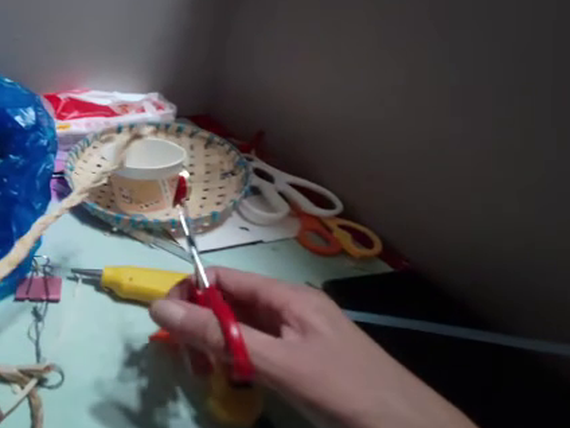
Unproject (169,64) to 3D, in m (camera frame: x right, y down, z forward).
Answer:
(-0.124, -0.256, 0.538)

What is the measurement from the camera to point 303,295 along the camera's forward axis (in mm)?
234

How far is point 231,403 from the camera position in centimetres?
26.4

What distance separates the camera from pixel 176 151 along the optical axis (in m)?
0.372

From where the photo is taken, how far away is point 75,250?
1.123 feet

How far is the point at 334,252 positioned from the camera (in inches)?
16.72

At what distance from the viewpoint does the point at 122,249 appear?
36.1 cm

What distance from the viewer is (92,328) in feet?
0.947

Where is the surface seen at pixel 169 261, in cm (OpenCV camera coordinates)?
(-8.6, 5.6, 36.8)

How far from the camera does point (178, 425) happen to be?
26.7 centimetres

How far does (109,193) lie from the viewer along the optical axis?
409mm

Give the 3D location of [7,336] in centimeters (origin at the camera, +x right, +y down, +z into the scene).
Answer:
(-16.7, 11.6, 25.9)
